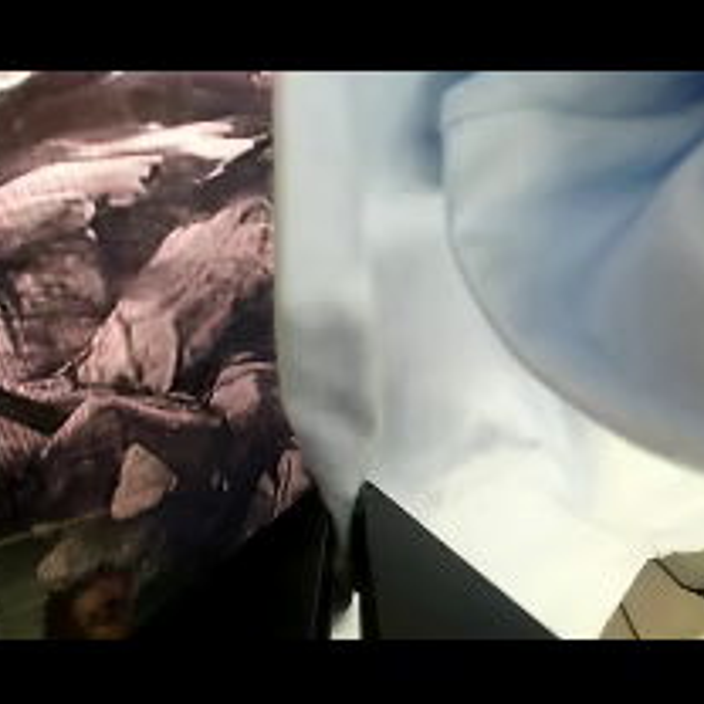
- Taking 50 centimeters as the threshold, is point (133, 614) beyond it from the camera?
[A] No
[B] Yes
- A
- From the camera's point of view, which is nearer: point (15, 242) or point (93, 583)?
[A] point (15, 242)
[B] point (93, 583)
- A
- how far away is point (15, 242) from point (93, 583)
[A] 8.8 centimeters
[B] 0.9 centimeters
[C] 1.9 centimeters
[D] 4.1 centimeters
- A
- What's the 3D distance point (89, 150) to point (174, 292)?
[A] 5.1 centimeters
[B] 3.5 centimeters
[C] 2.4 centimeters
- B
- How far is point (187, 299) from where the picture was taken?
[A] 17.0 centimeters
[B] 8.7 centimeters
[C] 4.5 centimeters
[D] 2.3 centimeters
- A
